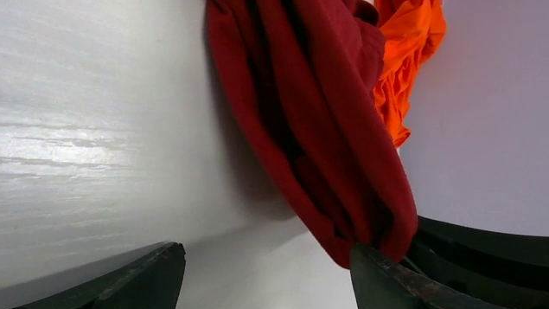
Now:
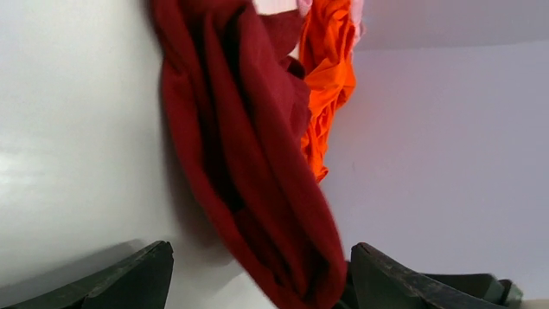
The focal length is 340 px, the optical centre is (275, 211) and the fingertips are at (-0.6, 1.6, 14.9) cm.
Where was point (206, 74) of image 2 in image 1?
[252, 12]
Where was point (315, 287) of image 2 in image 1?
[381, 242]
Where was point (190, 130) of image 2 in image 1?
[237, 74]
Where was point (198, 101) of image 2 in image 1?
[248, 45]
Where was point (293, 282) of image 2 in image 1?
[355, 235]
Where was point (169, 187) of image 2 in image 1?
[220, 136]
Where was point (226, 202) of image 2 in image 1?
[282, 150]
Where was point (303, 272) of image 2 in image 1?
[366, 224]
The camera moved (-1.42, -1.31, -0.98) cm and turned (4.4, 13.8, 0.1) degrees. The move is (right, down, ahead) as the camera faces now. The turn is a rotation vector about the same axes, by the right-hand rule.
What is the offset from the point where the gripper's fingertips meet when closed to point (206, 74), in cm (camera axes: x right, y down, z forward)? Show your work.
In image 1: (252, 12)
Lens distortion: small
Without the rotation = (252, 12) rotated by (-4.4, -13.8, -0.1) degrees = (169, 38)
Disparity in x = 169 − 206 = -37 px
Pixels from centre = 169 − 275 = -106 px
Depth = (focal length × move right − pixels from centre × move ahead) / disparity = (340 × (-1.42) − (-106) × (-0.98)) / (-37) = (-482.8 − 103.88) / (-37) = -586.68 / (-37) = 15.9 cm
Right of the camera = (x − centre x) × depth / focal length = (206 − 275) × 15.9 / 340 = -3.2 cm
Down from the camera = (y − centre y) × depth / focal length = (74 − 211) × 15.9 / 340 = -6.4 cm
Offset = (right, down, depth) − fingertips = (-3.2, -6.4, 15.9) − (-0.6, 1.6, 14.9) = (-2.6, -8.0, 1.0) cm
Between the fingers? no
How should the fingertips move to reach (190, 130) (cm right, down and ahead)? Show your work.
In image 1: (237, 74)
Lens distortion: small
Without the rotation = (237, 74) rotated by (-4.4, -13.8, -0.1) degrees = (152, 97)
Disparity in x = 152 − 190 = -38 px
Pixels from centre = 152 − 275 = -123 px
Depth = (focal length × move right − pixels from centre × move ahead) / disparity = (340 × (-1.42) − (-123) × (-0.98)) / (-38) = (-482.8 − 120.54) / (-38) = -603.34 / (-38) = 15.9 cm
Right of the camera = (x − centre x) × depth / focal length = (190 − 275) × 15.9 / 340 = -4.0 cm
Down from the camera = (y − centre y) × depth / focal length = (130 − 211) × 15.9 / 340 = -3.8 cm
Offset = (right, down, depth) − fingertips = (-4.0, -3.8, 15.9) − (-0.6, 1.6, 14.9) = (-3.4, -5.4, 1.0) cm
Between the fingers? no
